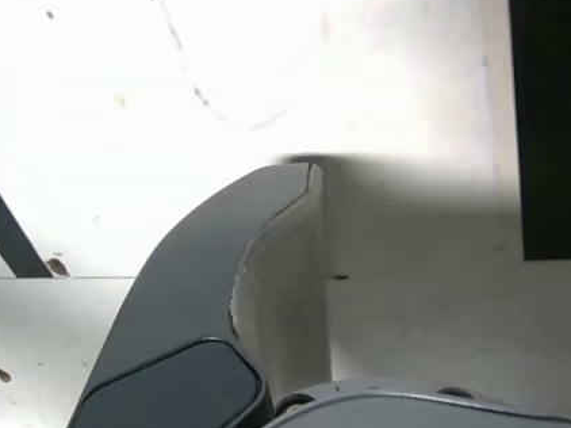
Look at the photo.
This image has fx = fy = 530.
Tell me the distance between the point at <417, 123> and the point at <2, 148>. I need it in inches. Number only. 5.3
Could you estimate how far the point at <417, 123> is from the camera? I need it in inches. Number only. 5.0
From this vantage point, how far off is the point at <129, 413>? I need it in inches. Number only. 2.7
Is the point at <142, 397> set back farther from the camera than the point at <521, 367>? no
